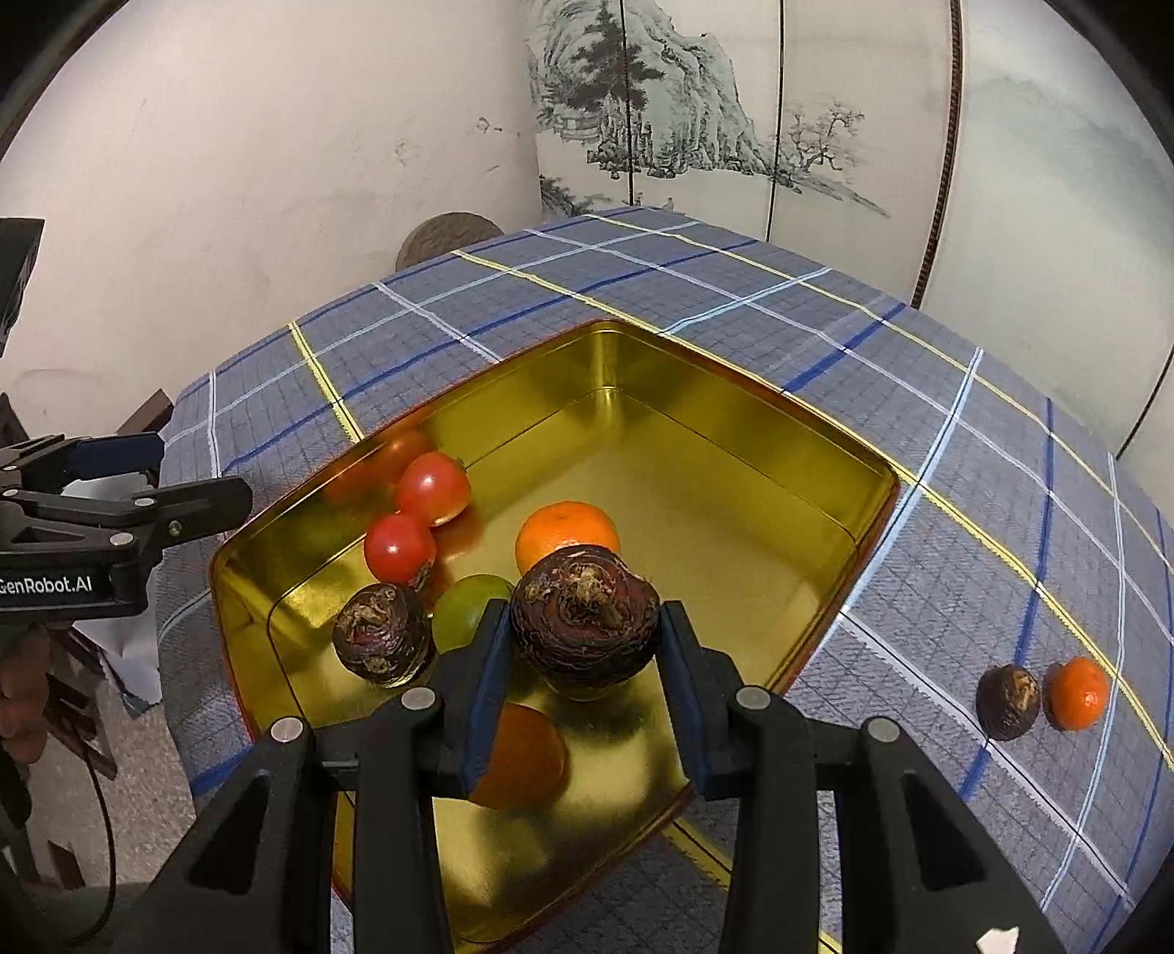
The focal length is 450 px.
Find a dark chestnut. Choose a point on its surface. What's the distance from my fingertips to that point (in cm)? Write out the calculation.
Where the fingertips would meet: pixel (587, 622), depth: about 12.9 cm
Dark chestnut: pixel (585, 615), depth: about 10.0 cm
Ahead = object depth - fingertip depth = 10.0 - 12.9 = -2.9 cm
Right of the fingertips: about -0.1 cm
Down from the fingertips: about -1.0 cm
Straight-line distance = sqrt(ahead^2 + right^2 + down^2) = sqrt((-2.9)^2 + (-0.1)^2 + (-1.0)^2) = 3.1 cm
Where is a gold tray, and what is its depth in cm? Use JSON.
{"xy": [742, 382], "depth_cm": 19.8}
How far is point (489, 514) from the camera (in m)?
0.209
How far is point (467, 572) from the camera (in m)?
0.188
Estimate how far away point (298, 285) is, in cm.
120.6
